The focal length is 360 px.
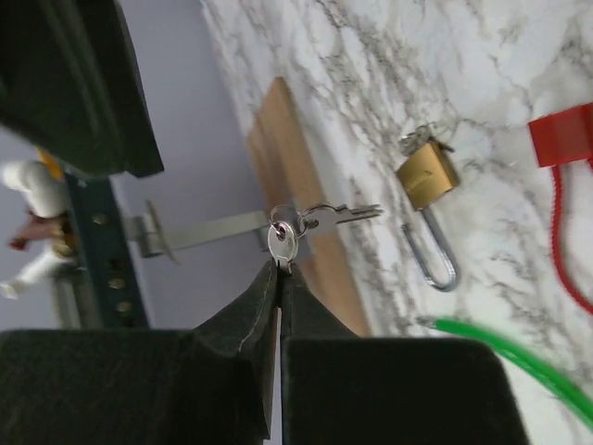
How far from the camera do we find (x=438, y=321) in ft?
1.207

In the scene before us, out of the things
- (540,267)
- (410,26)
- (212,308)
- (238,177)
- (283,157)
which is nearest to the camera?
(540,267)

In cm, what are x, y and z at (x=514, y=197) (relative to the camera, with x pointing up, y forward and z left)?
(2.2, 26.9, -16.1)

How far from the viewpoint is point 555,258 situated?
247mm

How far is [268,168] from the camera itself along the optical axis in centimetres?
66.6

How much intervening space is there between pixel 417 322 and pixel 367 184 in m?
0.167

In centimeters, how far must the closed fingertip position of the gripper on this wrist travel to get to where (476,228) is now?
22.4

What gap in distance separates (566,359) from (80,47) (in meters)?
0.341

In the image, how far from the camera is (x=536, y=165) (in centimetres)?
25.0

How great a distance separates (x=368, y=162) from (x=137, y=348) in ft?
1.327

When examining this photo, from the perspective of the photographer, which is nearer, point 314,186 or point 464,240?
point 464,240

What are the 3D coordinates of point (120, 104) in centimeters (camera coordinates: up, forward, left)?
(3.9, 11.4, 5.6)

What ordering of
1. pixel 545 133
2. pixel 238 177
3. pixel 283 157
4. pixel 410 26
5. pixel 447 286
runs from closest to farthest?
pixel 545 133
pixel 410 26
pixel 447 286
pixel 283 157
pixel 238 177

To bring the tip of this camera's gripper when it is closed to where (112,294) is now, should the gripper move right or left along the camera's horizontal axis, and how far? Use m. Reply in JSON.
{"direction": "left", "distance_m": 0.180}

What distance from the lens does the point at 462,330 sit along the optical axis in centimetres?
34.2

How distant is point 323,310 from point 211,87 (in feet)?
2.635

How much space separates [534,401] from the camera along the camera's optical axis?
29.9 cm

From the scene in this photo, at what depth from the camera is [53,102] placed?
104 millimetres

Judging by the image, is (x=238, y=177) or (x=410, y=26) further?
(x=238, y=177)

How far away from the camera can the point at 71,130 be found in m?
0.107

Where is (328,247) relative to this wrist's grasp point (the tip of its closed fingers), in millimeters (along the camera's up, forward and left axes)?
(-11, 386, -50)

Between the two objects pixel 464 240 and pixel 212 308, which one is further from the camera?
pixel 212 308

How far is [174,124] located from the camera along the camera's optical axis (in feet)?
2.452

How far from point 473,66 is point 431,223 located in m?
0.143

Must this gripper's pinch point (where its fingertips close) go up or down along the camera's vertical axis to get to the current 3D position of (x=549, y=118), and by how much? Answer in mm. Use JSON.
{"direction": "up", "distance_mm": 84}

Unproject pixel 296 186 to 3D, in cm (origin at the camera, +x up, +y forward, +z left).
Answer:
(6.4, 57.9, 0.5)

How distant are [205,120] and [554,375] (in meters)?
0.723
